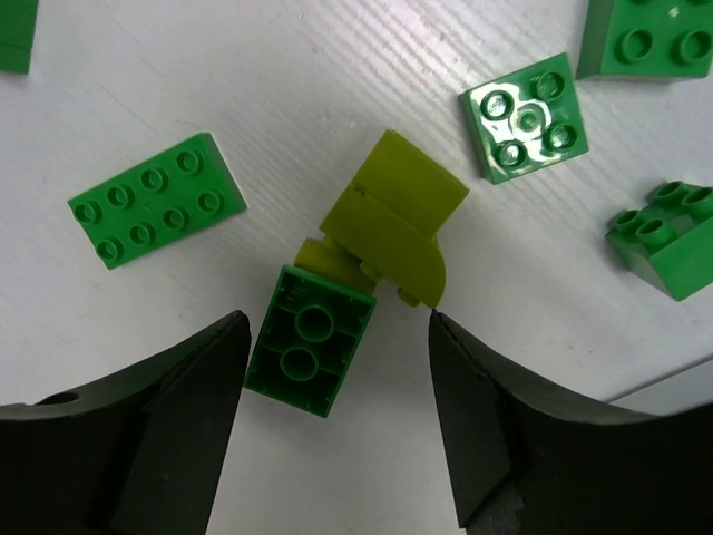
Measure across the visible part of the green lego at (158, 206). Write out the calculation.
Physical size ≈ 3.1 cm
Edge pixels: (137, 165), (175, 240)
Size in pixels = sqrt((175 - 137)^2 + (240 - 165)^2) = 84 px
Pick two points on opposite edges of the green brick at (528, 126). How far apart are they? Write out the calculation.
Physical size ≈ 3.0 cm
Edge pixels: (510, 75), (543, 167)
Size in pixels = sqrt((543 - 510)^2 + (167 - 75)^2) = 98 px
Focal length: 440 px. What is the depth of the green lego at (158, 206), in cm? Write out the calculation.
Depth = focal length * physical size / size in pixels = 440 * 3.1 / 84 = 16.2 cm
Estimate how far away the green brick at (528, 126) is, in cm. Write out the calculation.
Depth = focal length * physical size / size in pixels = 440 * 3.0 / 98 = 13.5 cm
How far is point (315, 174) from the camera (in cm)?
16.7
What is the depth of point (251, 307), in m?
0.187
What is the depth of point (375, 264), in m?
0.142
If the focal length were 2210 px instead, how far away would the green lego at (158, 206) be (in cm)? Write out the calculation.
Depth = focal length * physical size / size in pixels = 2210 * 3.1 / 84 = 81.6 cm
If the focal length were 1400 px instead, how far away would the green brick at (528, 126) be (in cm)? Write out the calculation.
Depth = focal length * physical size / size in pixels = 1400 * 3.0 / 98 = 42.9 cm
